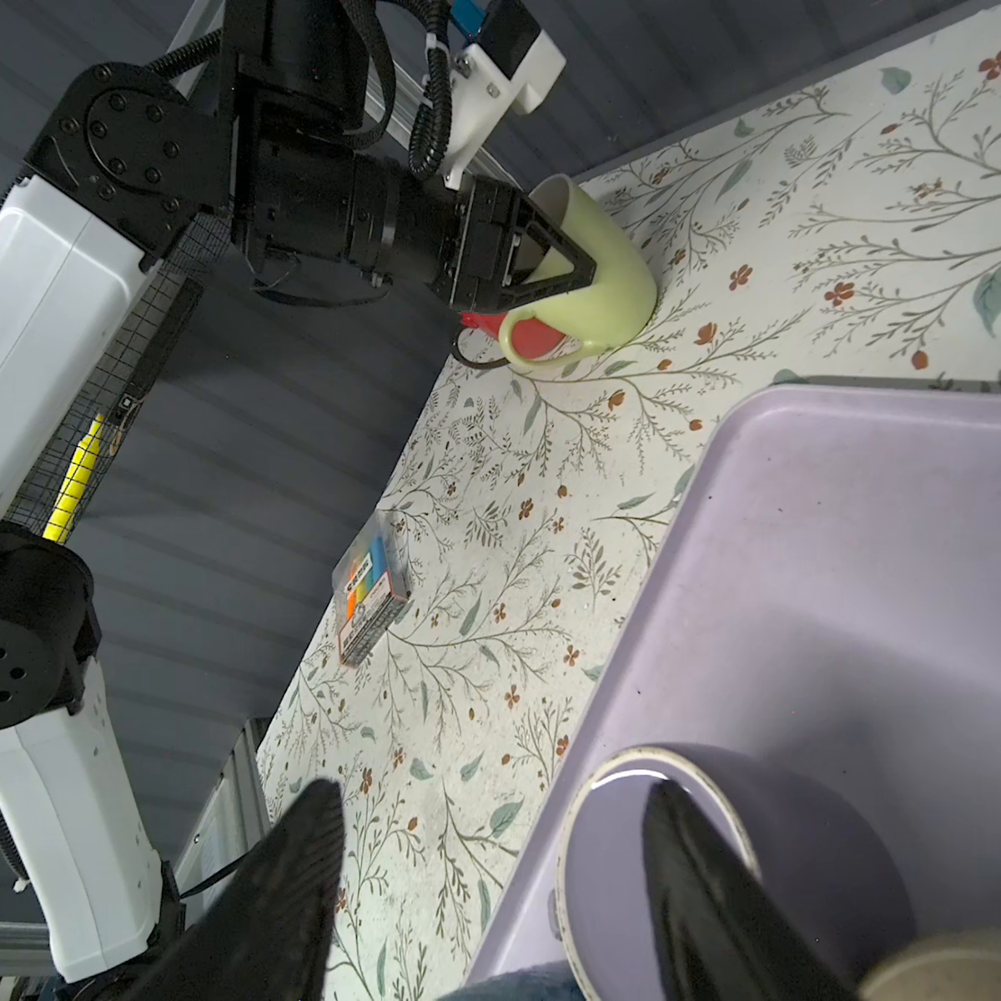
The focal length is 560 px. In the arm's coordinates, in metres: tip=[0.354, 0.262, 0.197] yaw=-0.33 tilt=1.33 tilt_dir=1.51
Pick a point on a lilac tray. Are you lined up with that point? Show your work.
Lilac tray: at (982, 606)
Where the gripper would land, going straight down: (831, 899)
Offset right in the picture ≈ 0.069 m
Offset up in the picture ≈ 0.077 m
Picture right, in the arm's axes = (cos(yaw), sin(yaw)) = (cos(-0.33), sin(-0.33)) = (0.946, -0.324)
Picture up, in the arm's axes = (-sin(yaw), cos(yaw)) = (0.324, 0.946)
Move = offset right · picture right + offset up · picture up = 0.069 · (0.946, -0.324) + 0.077 · (0.324, 0.946) = (0.090, 0.050) m
Goal = tip + move = (0.354, 0.262) + (0.090, 0.050) = (0.444, 0.312) m
Distance to move = √(0.090² + 0.050²) = 0.103 m
Lined up (within 0.02 m)? 0.103 ≥ 0.02, so no
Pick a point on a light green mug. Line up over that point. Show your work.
Light green mug: at (598, 314)
Where the gripper would land, going straight down: (831, 899)
Offset right in the picture ≈ -0.029 m
Offset up in the picture ≈ 0.328 m
Picture right, in the arm's axes = (cos(yaw), sin(yaw)) = (cos(-0.33), sin(-0.33)) = (0.946, -0.324)
Picture up, in the arm's axes = (-sin(yaw), cos(yaw)) = (0.324, 0.946)
Move = offset right · picture right + offset up · picture up = -0.029 · (0.946, -0.324) + 0.328 · (0.324, 0.946) = (0.079, 0.320) m
Goal = tip + move = (0.354, 0.262) + (0.079, 0.320) = (0.433, 0.582) m
Distance to move = √(0.079² + 0.320²) = 0.330 m
Already lined up (within 0.02 m)? 0.330 ≥ 0.02, so no
